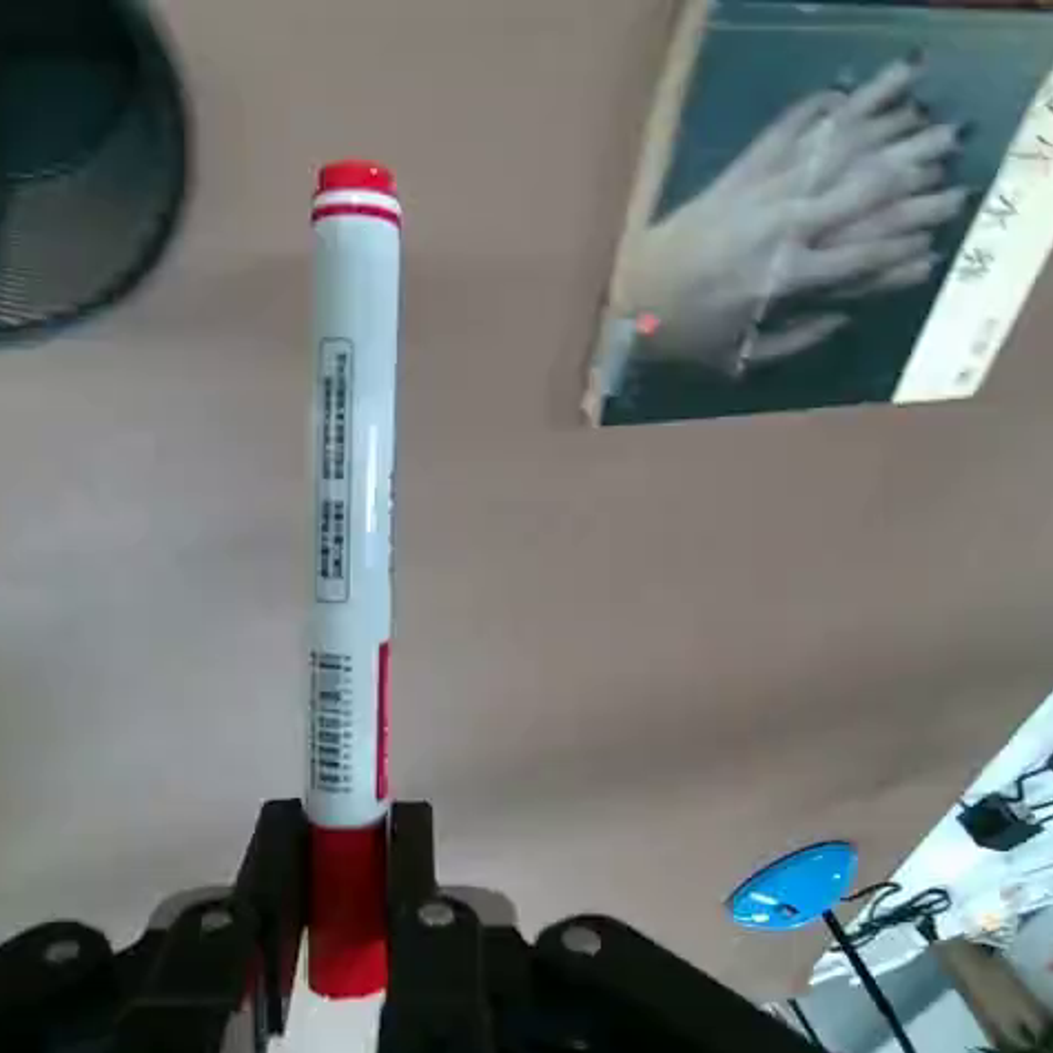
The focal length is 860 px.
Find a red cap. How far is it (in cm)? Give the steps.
Position in the image: (344, 865)
Edge pixels: (346, 830), (346, 996)
Size in pixels = 996 - 830 = 166 px
Real size: about 2.8 cm
Depth = focal length * real size / size in pixels = 860 * 2.8 / 166 = 14.5 cm
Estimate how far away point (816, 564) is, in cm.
52.2
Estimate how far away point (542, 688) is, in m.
0.523
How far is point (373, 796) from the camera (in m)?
0.140
